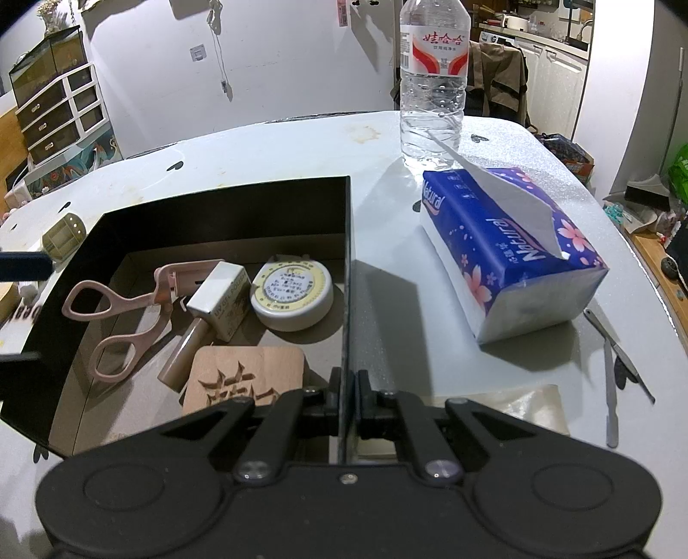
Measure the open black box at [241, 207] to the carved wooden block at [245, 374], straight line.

The distance is about 10.7 centimetres.

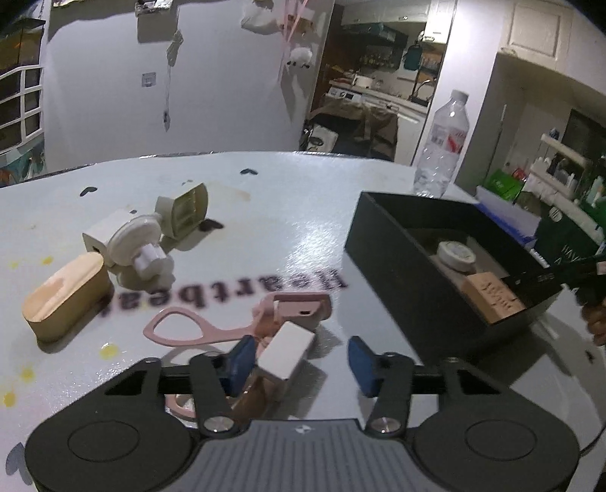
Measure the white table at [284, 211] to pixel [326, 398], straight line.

The distance is about 23.5 centimetres.

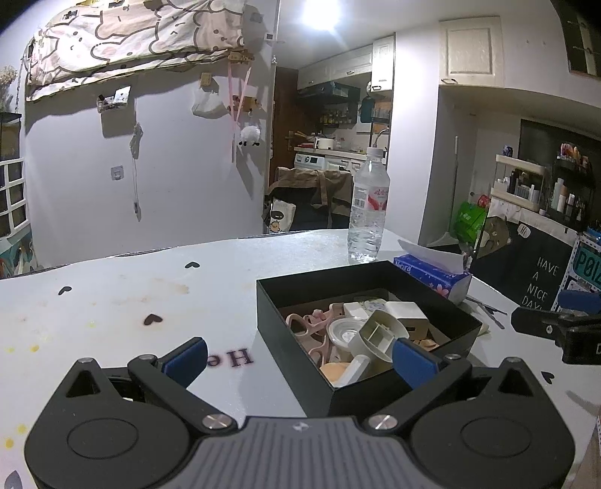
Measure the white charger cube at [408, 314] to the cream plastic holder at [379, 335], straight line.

The distance is about 5.7 centimetres.

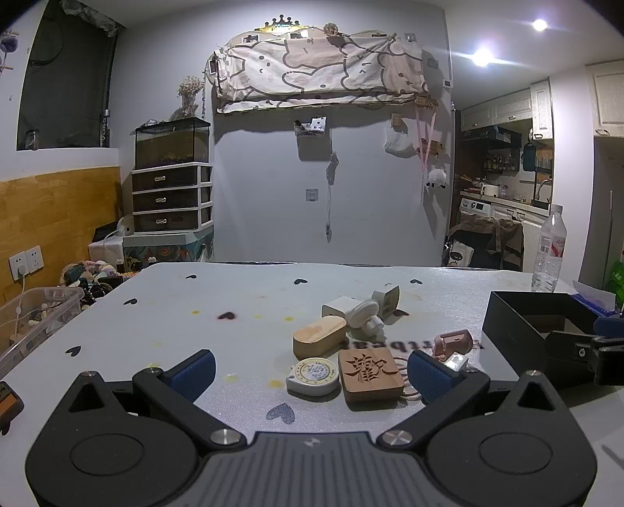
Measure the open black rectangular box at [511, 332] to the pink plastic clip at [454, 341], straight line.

The distance is about 10.3 centimetres.

